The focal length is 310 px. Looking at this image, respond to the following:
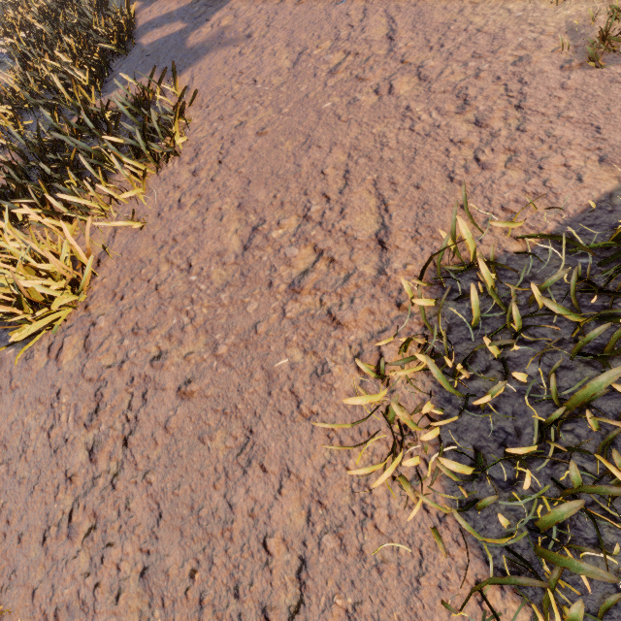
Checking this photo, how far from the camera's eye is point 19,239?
5848 mm

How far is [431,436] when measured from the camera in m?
2.60

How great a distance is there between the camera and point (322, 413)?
3.40 meters

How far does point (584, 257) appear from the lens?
11.1 ft

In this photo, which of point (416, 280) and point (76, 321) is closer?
point (416, 280)

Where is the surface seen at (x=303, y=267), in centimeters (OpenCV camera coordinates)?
(-10, -61, 436)

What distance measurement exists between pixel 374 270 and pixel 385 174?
1.71 metres

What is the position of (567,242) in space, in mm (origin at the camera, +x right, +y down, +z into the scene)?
(2717, -724, 3287)

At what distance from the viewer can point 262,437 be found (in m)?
3.48

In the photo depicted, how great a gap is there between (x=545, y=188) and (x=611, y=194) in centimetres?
64

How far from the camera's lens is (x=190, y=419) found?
12.6 ft

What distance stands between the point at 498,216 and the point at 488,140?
139 cm

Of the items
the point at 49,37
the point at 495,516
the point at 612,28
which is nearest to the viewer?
the point at 495,516

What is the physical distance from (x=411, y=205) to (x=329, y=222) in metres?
1.17

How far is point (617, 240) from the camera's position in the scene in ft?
10.5

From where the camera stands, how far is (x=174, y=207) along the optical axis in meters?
5.79

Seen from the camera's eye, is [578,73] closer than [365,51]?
Yes

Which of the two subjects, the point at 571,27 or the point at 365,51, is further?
the point at 365,51

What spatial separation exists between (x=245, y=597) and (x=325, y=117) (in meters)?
6.93

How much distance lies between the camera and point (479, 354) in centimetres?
324

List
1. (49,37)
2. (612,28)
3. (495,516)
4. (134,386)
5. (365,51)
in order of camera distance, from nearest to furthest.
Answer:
(495,516) < (134,386) < (612,28) < (365,51) < (49,37)

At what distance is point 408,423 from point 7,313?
7150 millimetres

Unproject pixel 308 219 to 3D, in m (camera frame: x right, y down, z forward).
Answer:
(-0.04, -1.38, 4.73)
